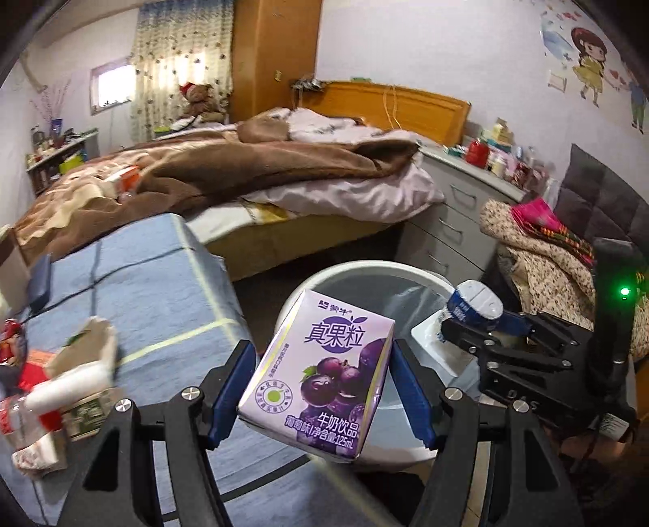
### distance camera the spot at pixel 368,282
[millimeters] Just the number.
312

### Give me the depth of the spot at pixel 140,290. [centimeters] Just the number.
24.8

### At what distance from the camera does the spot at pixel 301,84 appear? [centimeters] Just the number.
144.1

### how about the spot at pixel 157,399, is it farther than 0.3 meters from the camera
no

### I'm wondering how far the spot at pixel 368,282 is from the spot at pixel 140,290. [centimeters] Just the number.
28.8

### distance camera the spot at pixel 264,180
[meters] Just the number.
0.613

